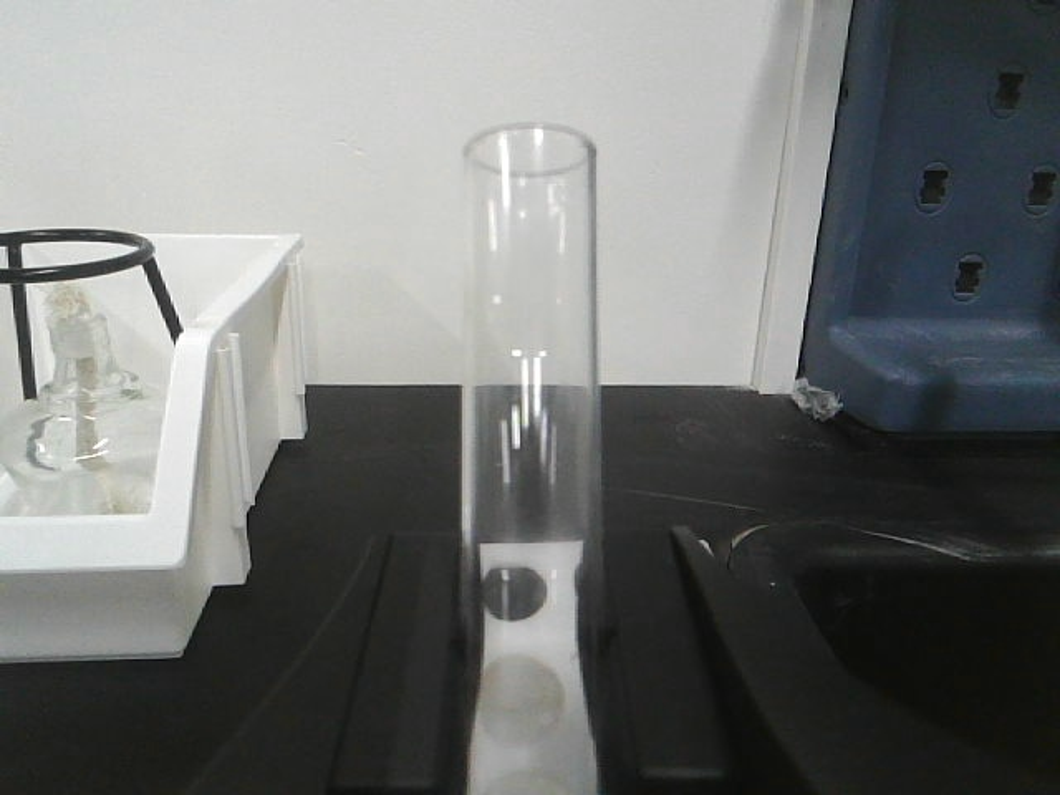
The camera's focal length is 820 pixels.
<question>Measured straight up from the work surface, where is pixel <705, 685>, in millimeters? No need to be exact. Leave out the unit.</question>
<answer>146</answer>
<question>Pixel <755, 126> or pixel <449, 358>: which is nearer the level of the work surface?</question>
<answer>pixel <449, 358></answer>
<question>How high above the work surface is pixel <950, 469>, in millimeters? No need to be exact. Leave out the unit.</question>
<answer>0</answer>
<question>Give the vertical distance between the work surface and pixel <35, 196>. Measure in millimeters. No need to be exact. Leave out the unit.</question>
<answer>118</answer>
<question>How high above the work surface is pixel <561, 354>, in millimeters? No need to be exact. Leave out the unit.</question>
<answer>169</answer>
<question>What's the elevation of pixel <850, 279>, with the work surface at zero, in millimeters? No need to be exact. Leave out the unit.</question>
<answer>81</answer>
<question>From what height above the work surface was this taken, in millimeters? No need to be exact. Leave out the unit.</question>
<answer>203</answer>
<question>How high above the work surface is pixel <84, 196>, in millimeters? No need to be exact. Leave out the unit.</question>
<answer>119</answer>
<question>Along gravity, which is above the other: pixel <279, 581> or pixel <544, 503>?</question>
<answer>pixel <544, 503></answer>
